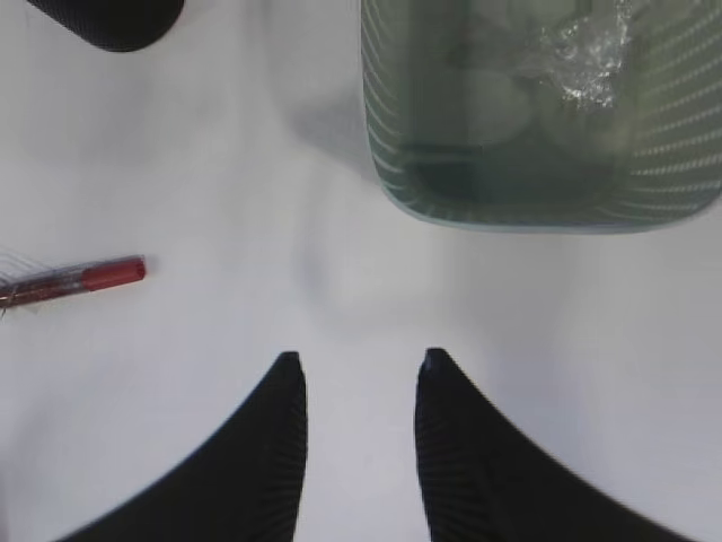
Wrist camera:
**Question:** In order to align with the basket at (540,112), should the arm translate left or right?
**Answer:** Right!

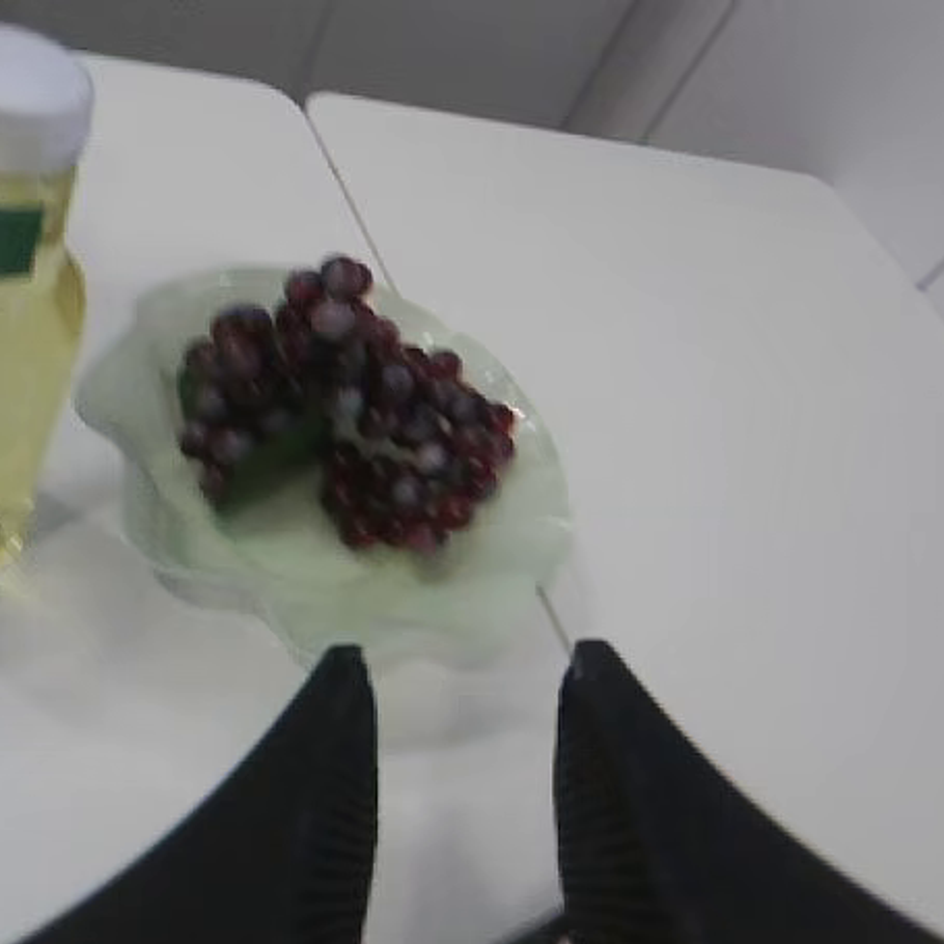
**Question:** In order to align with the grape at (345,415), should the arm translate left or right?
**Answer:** Left!

